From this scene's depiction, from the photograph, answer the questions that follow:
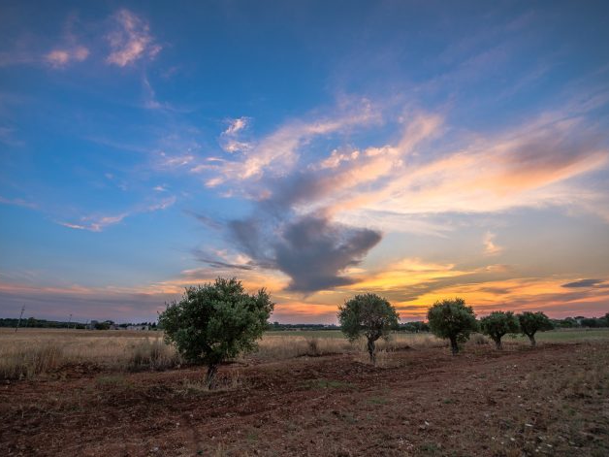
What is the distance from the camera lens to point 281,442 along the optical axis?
784 cm

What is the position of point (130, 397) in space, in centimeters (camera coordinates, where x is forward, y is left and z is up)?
(1409, 780, -767)

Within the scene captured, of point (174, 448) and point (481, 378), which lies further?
point (481, 378)

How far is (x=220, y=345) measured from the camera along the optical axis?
15291 mm

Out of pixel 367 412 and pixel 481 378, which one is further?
pixel 481 378

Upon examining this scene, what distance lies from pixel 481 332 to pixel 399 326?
1775 cm

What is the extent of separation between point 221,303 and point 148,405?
194 inches

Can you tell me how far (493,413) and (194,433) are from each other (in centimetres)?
860

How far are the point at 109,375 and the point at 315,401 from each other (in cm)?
1566

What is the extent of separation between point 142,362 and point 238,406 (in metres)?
15.8

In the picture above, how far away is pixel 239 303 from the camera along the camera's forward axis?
1574 centimetres

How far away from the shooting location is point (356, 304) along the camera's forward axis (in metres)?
26.2

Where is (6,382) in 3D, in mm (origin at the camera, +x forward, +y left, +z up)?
(16914, 16030, -8416)

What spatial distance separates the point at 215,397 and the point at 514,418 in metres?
11.3

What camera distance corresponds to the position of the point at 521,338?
56.1m

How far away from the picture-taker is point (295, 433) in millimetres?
8513

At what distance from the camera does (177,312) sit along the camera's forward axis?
16.1 m

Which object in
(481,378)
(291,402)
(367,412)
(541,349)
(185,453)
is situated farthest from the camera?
(541,349)

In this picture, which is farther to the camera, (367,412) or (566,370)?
(566,370)

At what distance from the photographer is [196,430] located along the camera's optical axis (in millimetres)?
9365

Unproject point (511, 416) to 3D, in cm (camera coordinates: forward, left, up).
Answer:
(858, -566, -521)

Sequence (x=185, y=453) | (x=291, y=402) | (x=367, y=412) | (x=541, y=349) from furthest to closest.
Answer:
(x=541, y=349) → (x=291, y=402) → (x=367, y=412) → (x=185, y=453)

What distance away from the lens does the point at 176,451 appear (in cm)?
769
